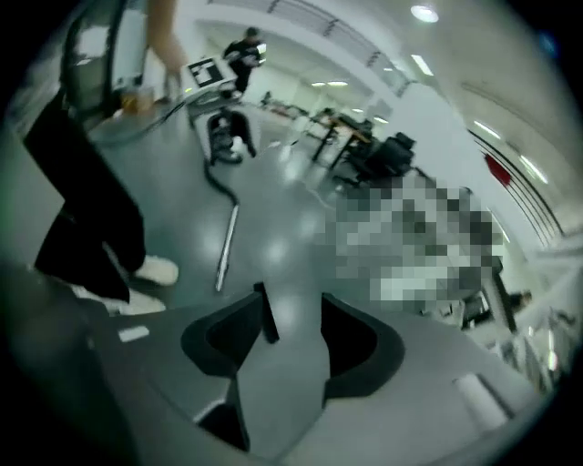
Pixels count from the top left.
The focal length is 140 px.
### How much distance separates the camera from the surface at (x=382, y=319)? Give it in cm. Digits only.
76

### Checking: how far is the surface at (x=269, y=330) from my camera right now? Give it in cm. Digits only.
50

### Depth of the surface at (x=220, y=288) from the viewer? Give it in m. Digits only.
0.52

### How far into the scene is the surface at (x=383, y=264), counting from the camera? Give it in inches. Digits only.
45

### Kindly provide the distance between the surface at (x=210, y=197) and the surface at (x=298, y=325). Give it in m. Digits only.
0.88

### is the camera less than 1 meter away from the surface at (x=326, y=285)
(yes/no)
yes

